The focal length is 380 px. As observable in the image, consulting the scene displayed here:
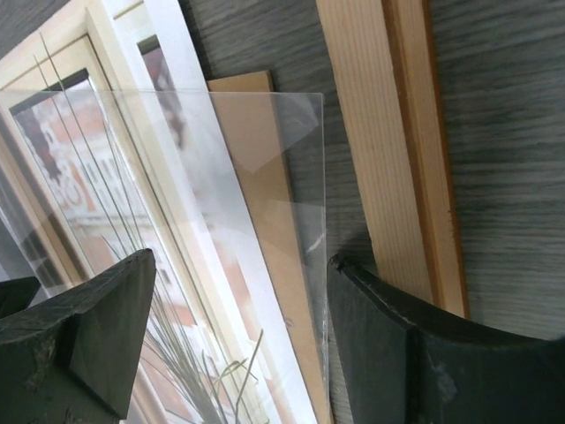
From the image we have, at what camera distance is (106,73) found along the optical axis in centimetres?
16.4

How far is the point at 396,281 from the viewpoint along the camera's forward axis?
0.121 meters

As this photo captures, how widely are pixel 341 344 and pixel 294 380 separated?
0.082m

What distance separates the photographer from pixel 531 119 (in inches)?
3.86

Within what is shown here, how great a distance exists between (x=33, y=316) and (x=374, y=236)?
0.308 ft

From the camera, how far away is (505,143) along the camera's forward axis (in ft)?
0.337

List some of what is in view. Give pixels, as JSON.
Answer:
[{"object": "clear glossy sheet", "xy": [231, 167]}]

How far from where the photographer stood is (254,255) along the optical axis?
6.72 inches

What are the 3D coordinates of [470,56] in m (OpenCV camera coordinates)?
(0.046, -0.038, 0.098)

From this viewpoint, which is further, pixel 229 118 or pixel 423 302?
pixel 229 118

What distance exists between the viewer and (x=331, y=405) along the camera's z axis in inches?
7.59

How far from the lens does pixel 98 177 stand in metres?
0.206

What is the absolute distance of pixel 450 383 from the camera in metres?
0.063

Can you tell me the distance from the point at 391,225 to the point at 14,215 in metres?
0.319

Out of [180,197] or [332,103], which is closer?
[332,103]

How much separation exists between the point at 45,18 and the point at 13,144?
0.372 ft

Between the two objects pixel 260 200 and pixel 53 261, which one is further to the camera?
pixel 53 261

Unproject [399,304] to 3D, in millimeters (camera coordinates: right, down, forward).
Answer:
(28, 22, 95)
